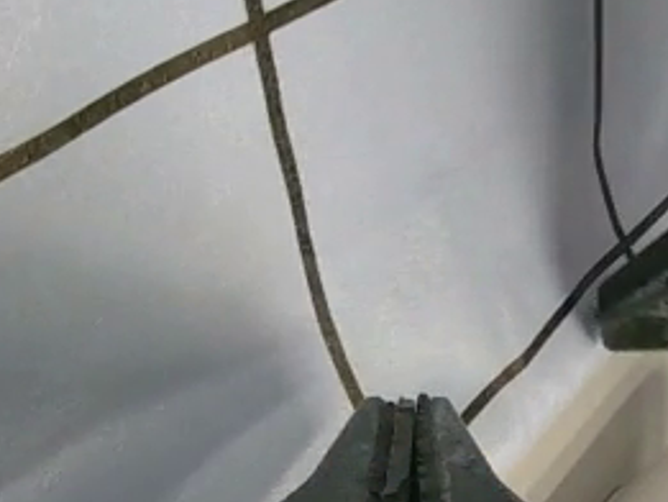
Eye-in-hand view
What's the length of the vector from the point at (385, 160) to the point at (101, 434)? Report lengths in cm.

6.3 centimetres.

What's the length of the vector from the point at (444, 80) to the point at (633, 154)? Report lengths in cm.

8.4 centimetres.

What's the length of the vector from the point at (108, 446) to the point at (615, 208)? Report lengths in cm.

14.5 centimetres.

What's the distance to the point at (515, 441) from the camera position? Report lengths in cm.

23.4 centimetres.

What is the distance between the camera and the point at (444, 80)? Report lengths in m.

0.171 metres.

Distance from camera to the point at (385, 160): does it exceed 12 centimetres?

Yes.

